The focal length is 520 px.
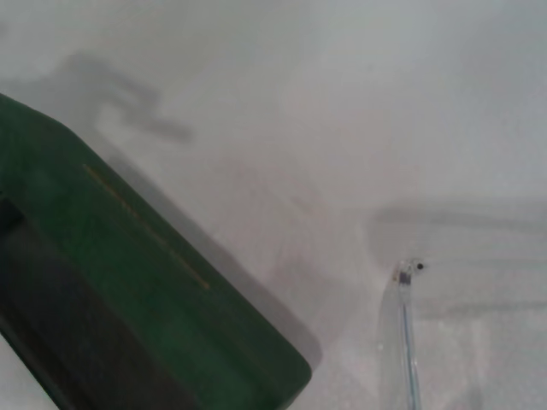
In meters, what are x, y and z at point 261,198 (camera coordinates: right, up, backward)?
(-0.009, 0.004, -0.246)

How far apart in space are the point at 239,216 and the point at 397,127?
3.57 inches

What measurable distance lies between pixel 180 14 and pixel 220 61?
0.040 m

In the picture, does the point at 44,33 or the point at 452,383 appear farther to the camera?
the point at 44,33

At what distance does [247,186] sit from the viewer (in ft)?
0.815

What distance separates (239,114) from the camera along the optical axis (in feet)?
0.870

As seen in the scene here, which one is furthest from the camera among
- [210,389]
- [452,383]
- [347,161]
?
[347,161]

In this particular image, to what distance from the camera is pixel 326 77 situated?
10.72 inches

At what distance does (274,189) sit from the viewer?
0.812ft

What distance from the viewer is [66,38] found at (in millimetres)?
290

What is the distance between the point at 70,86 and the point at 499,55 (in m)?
0.226

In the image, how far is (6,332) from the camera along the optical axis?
223 millimetres

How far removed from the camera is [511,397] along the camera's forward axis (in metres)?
0.206

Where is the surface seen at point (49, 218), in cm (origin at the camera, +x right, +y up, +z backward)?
(-7.6, -0.4, -17.3)

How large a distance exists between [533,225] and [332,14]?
15.3 cm

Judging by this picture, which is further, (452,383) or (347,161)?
(347,161)

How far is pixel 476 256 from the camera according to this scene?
0.755 feet

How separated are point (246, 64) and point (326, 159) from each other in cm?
7.1

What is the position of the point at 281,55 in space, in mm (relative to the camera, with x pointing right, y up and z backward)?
(1, 81, -279)

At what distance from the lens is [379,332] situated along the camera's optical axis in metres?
0.219

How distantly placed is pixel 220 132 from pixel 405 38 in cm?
11.3

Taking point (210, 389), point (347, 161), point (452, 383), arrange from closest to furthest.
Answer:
point (210, 389)
point (452, 383)
point (347, 161)
